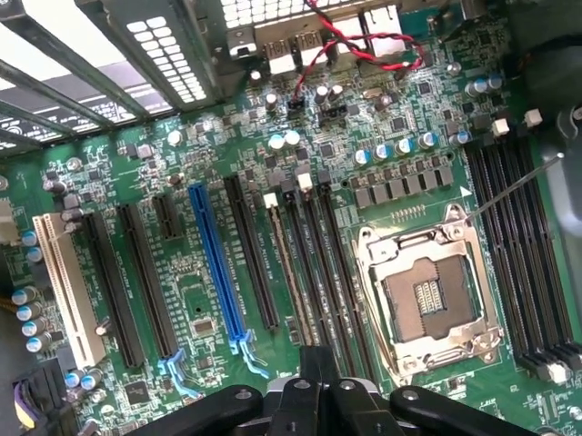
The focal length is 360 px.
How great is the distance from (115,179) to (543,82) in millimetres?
255

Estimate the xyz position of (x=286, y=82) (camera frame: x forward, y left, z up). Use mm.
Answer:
(209, 2, 82)

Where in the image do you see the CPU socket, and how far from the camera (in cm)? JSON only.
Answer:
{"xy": [427, 301], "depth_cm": 21.9}

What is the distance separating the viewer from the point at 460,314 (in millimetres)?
218

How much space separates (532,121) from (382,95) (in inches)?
3.34

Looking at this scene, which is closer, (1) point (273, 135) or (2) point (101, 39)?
(2) point (101, 39)

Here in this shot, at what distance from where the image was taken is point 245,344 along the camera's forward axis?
0.197 m

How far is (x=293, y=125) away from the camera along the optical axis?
0.211 m

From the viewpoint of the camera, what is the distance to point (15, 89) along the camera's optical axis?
0.134 m

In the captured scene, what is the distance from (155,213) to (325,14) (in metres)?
0.140

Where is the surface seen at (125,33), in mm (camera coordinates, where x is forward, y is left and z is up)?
(115, 53, 61)

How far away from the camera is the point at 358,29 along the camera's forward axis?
0.182m

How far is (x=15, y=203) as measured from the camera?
20.1cm

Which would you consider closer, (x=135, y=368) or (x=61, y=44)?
(x=61, y=44)

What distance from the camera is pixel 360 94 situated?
212mm

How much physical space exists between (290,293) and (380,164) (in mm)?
94

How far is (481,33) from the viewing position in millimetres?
216

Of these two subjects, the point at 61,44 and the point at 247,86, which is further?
the point at 247,86
